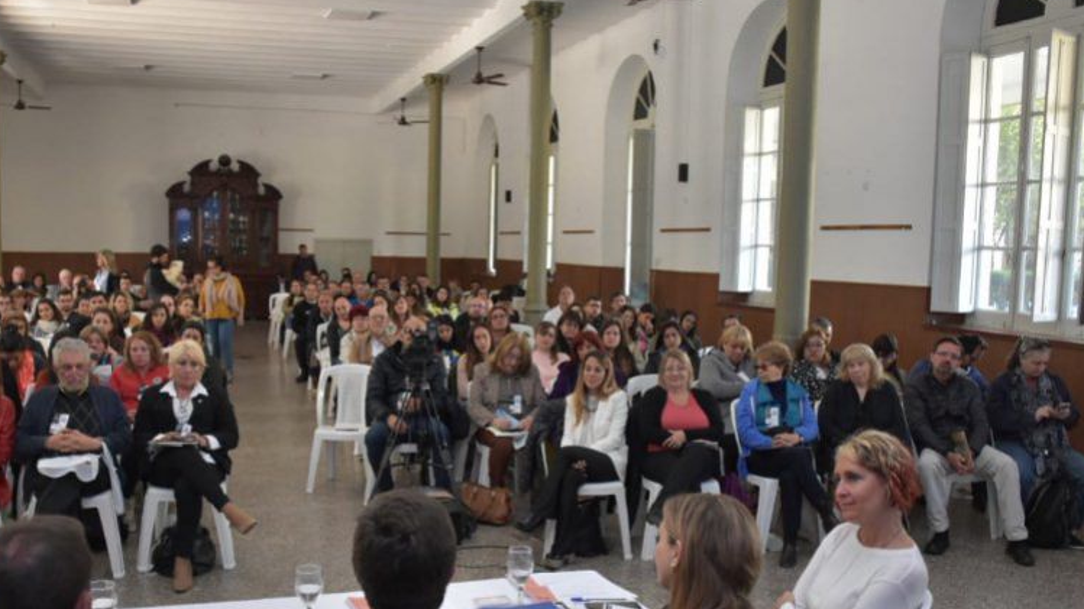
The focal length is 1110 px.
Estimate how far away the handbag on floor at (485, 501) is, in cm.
617.6
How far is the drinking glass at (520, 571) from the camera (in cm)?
291.2
